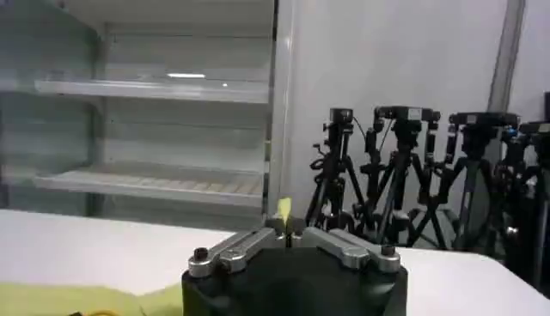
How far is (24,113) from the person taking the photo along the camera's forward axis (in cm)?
105.4

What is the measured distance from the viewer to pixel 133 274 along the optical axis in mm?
401

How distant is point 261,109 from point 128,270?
1.034 metres

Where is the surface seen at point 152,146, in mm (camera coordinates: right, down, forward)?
(-630, -84, 1417)

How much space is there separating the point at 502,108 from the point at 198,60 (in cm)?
155.6

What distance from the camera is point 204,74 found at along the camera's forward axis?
1.382 m

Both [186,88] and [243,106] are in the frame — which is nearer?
[186,88]

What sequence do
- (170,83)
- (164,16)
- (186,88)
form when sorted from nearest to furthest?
1. (186,88)
2. (164,16)
3. (170,83)

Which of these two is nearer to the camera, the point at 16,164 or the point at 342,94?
the point at 16,164

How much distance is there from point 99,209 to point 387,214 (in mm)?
1373

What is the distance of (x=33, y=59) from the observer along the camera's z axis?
3.524ft

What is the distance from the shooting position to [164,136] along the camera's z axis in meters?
1.405

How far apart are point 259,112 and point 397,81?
75.6 cm

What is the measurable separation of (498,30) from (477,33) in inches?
3.92

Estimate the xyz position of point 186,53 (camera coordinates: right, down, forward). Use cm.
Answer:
(-44.9, -53.1, 137.3)

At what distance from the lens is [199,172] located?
132.3 centimetres

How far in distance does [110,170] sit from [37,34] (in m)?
0.582

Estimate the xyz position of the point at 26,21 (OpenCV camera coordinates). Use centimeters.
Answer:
(-92.9, -52.0, 104.0)

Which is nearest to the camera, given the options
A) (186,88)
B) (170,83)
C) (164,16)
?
(186,88)

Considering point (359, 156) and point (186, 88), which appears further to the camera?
point (359, 156)

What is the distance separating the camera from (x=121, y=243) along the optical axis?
489 millimetres

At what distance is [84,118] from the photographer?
135.1 cm

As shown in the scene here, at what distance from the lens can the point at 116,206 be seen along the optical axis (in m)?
1.429
